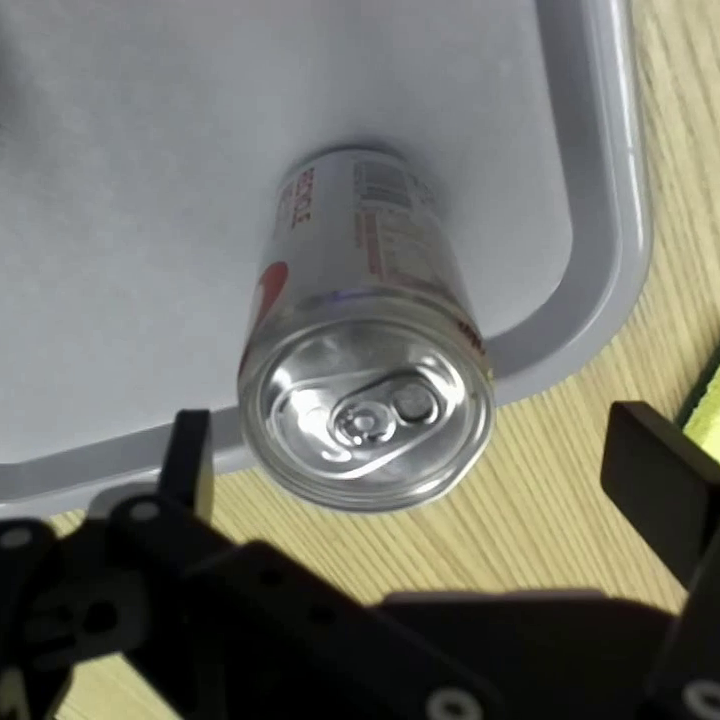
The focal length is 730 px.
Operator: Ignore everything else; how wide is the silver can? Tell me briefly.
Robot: My estimate is 5.0 centimeters.
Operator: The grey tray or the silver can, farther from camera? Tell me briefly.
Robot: The grey tray lies farther out.
